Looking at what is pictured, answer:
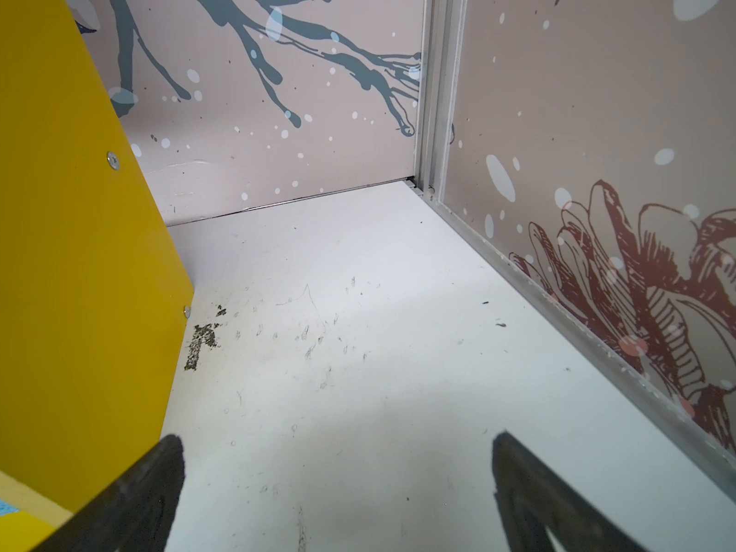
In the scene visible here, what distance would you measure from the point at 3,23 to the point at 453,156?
45.5 cm

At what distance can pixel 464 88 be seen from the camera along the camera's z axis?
0.409 m

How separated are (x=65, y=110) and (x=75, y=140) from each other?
14 mm

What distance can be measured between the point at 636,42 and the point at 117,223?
0.363 meters

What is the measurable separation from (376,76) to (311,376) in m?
0.389

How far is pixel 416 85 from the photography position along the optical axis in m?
0.455

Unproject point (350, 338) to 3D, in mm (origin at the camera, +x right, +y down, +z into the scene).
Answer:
(-16, 48, 259)

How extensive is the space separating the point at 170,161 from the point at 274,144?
0.145 m

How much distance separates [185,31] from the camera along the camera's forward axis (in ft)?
1.114

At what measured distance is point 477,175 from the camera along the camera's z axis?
428mm

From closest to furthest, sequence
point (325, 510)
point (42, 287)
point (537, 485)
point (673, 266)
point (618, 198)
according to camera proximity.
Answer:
1. point (537, 485)
2. point (42, 287)
3. point (325, 510)
4. point (673, 266)
5. point (618, 198)

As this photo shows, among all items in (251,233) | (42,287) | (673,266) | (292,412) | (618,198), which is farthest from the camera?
(251,233)

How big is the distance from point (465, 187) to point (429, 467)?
1.188 feet

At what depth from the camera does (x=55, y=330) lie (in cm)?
12.3

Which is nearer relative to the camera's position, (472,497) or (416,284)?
(472,497)

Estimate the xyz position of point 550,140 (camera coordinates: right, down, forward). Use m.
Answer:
(0.169, -0.119, 0.309)

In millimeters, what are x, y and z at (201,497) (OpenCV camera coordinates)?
(-97, 120, 172)

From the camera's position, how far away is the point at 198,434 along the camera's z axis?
197mm

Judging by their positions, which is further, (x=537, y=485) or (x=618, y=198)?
(x=618, y=198)

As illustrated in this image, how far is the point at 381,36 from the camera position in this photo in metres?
0.409

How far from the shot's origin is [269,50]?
37.7cm

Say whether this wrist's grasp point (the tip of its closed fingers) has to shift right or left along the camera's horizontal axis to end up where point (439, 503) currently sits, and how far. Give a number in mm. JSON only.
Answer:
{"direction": "right", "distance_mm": 47}

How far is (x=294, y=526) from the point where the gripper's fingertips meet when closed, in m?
0.108

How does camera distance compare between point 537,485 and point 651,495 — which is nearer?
point 537,485

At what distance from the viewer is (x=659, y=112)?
0.226 m

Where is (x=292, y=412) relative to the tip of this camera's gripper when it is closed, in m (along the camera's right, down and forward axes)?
(-0.044, 0.038, 0.116)

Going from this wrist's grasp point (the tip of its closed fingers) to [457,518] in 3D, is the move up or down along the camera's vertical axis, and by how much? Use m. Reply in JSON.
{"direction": "down", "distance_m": 0.070}
